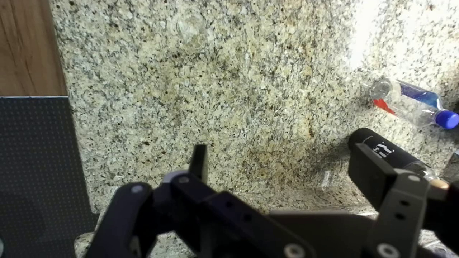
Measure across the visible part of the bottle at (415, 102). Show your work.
Physical size ≈ 7.4 cm
Edge pixels: (409, 121), (420, 88)
Apparent size = √((420 - 409)² + (121 - 88)²) = 35 px
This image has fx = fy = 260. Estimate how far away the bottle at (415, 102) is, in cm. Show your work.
Depth = focal length · physical size / apparent size = 260 · 7.4 / 35 = 55.0 cm
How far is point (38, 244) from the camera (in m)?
1.628
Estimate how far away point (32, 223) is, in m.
1.561
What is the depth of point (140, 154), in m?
0.564
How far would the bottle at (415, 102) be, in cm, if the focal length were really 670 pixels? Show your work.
Depth = focal length · physical size / apparent size = 670 · 7.4 / 35 = 141.7 cm
